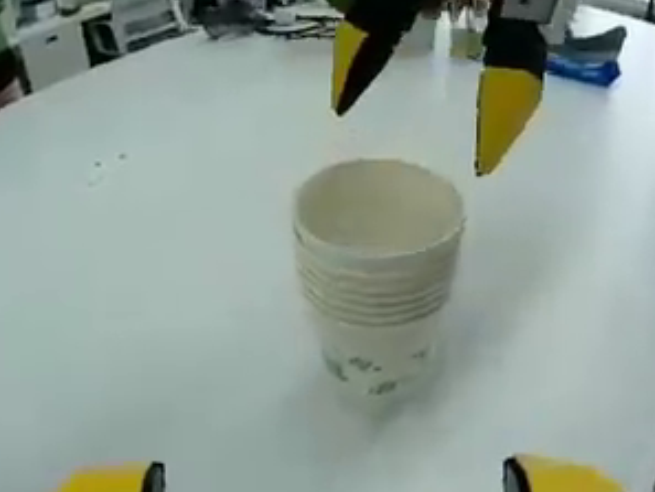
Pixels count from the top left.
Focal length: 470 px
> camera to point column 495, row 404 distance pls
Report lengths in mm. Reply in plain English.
248 mm from the camera.
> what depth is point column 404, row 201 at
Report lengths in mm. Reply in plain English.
It's about 228 mm away.
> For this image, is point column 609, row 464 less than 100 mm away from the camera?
No.
